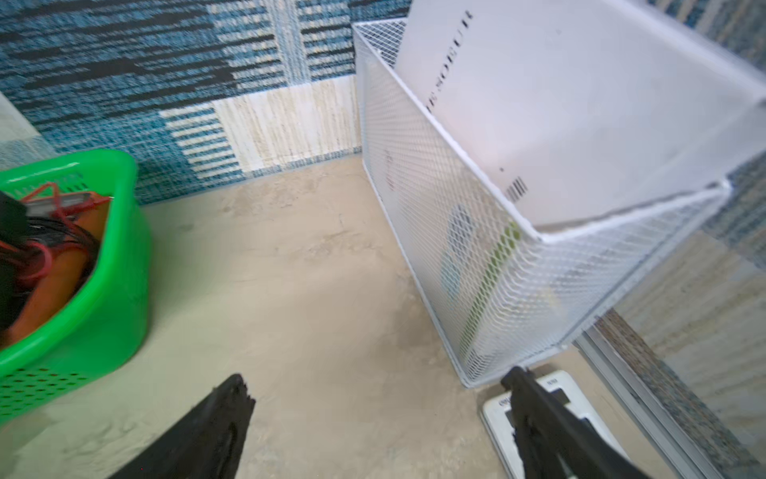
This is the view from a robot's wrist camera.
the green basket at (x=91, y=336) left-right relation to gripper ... left
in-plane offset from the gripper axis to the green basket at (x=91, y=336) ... left 22.7 centimetres, down 7.2 centimetres
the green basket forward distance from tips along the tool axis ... 9.3 centimetres
